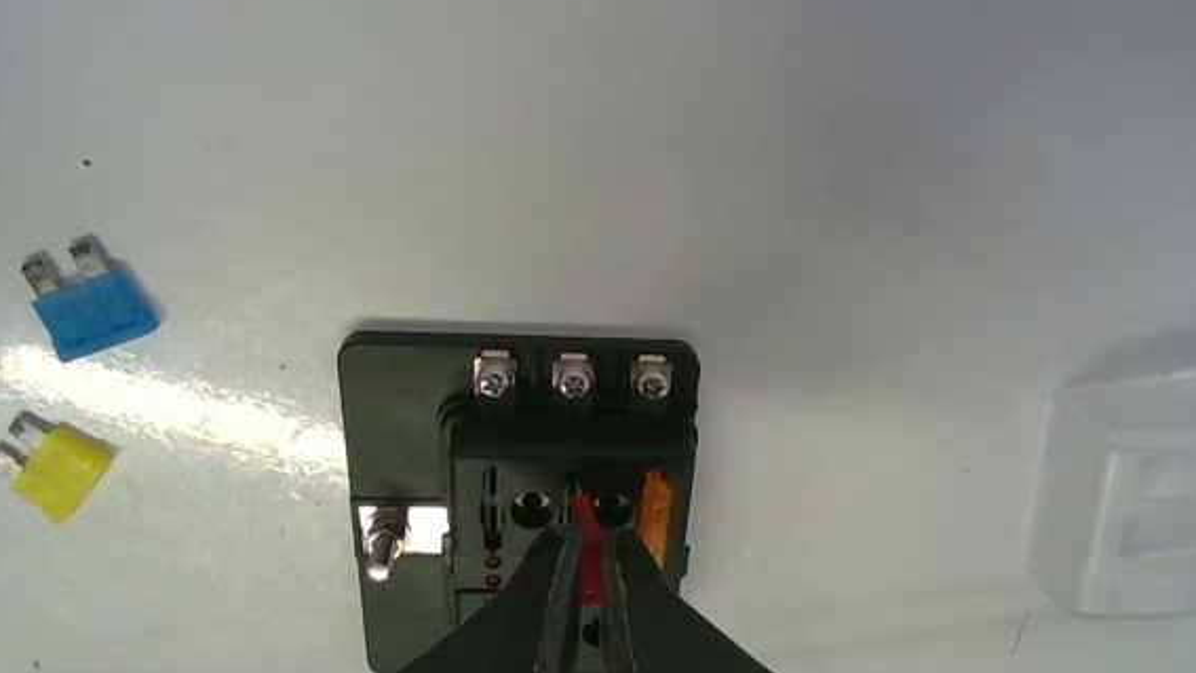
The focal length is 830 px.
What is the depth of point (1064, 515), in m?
0.18
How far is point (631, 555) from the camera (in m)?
0.12
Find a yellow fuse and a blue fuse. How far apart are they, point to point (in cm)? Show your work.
Yellow fuse: at (53, 460), depth ≈ 16.6 cm
Blue fuse: at (100, 311), depth ≈ 15.2 cm
Offset in the image plane ≈ 3.3 cm
Depth offset = 16.6 - 15.2 = 1.4 cm
Total distance = sqrt(offset in the image plane^2 + depth offset^2) = sqrt(3.3^2 + 1.4^2) = 3.6 cm
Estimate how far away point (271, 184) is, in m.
0.15
